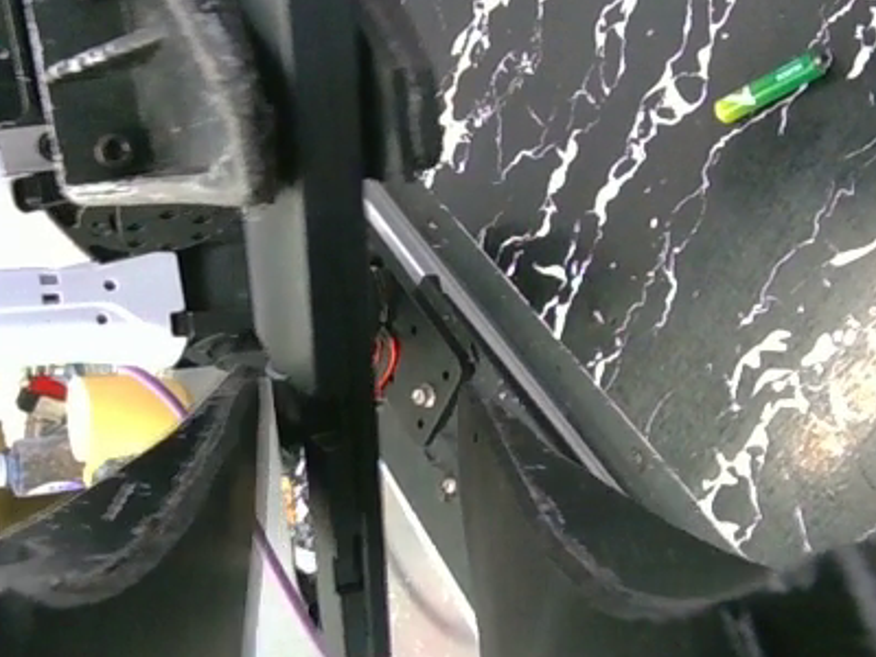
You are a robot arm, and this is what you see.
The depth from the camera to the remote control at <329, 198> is 10.4 centimeters.
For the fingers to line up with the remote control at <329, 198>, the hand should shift 0.4 centimeters left.
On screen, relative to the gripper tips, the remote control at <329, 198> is higher.
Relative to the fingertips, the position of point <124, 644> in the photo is lower.
